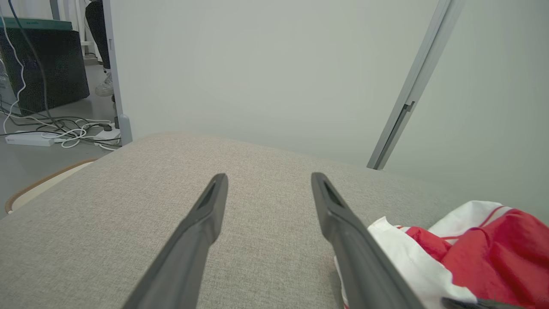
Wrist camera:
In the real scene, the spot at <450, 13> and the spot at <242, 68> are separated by 23.9 inches, point to point.
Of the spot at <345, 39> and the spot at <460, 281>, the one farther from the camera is the spot at <345, 39>.
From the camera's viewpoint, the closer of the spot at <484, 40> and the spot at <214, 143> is the spot at <214, 143>.
